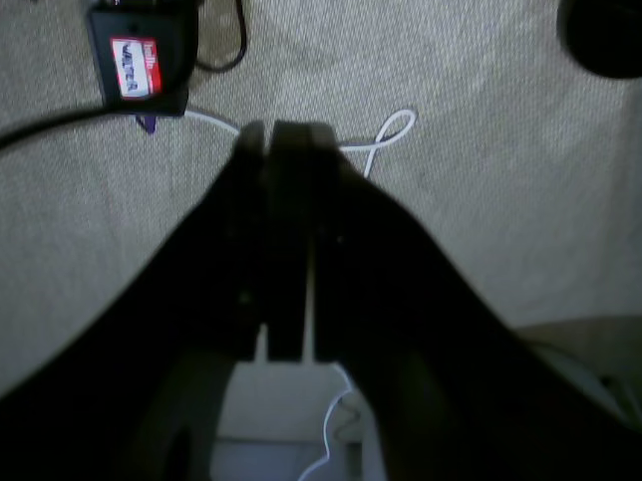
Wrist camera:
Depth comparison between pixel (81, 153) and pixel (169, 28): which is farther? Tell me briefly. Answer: The more distant is pixel (81, 153).
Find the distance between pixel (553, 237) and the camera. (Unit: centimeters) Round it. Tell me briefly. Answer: 106 cm, roughly.
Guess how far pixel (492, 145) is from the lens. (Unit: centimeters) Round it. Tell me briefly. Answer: Looks like 89 cm.
